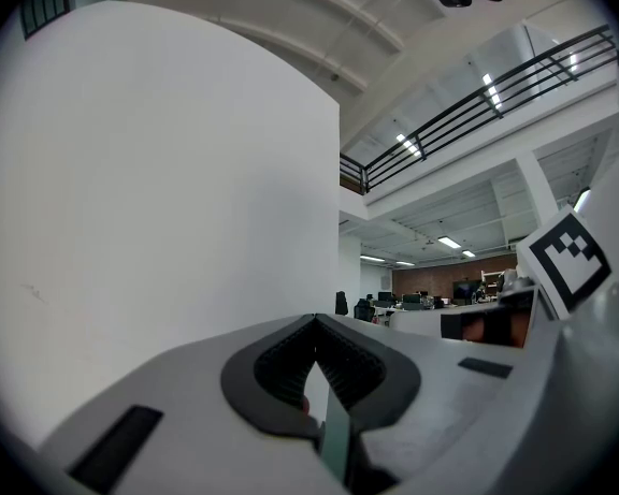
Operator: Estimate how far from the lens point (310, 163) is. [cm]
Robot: 45.5
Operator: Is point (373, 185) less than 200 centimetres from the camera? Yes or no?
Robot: No.
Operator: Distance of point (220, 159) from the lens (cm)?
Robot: 32.7
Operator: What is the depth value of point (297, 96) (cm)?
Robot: 49.1
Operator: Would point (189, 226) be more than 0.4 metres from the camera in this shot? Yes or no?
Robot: No.
